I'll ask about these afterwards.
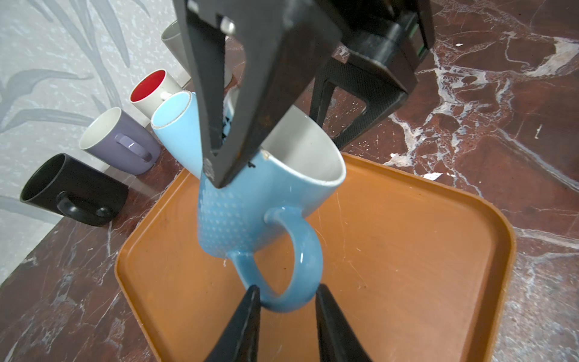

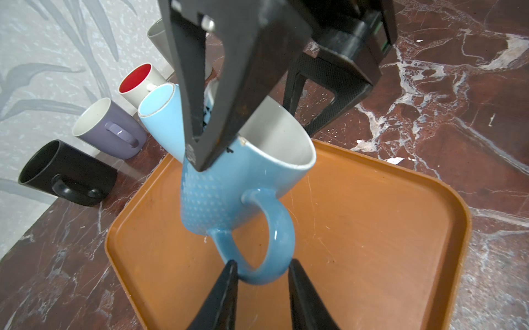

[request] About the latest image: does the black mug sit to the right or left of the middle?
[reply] Left.
